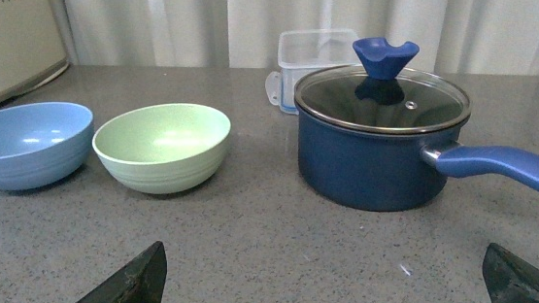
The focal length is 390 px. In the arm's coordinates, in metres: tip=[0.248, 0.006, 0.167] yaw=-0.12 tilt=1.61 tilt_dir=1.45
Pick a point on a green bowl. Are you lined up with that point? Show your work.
Green bowl: at (162, 147)
Where the gripper would land, going straight down: below the image
Error right in the image ~ -0.150 m
Error up in the image ~ 0.317 m
Image right, in the arm's axes = (cos(yaw), sin(yaw)) = (cos(-0.12), sin(-0.12)) = (0.993, -0.120)
Image up, in the arm's axes = (-sin(yaw), cos(yaw)) = (0.120, 0.993)
Move = error right * image right + error up * image up = -0.150 * (0.993, -0.120) + 0.317 * (0.120, 0.993) = (-0.111, 0.333) m
New position = tip + move = (0.248, 0.006) + (-0.111, 0.333) = (0.137, 0.339) m
Distance to move = sqrt((-0.111)**2 + 0.333**2) = 0.351 m
Lined up (within 0.02 m)? 0.351 >= 0.02, so no
